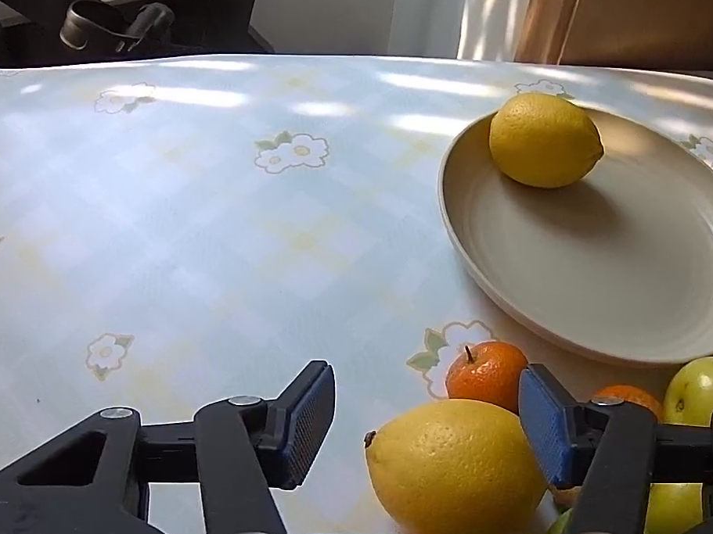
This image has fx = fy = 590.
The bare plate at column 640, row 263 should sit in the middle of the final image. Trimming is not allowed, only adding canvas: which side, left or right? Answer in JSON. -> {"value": "right"}
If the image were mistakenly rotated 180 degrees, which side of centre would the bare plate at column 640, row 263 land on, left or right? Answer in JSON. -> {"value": "left"}
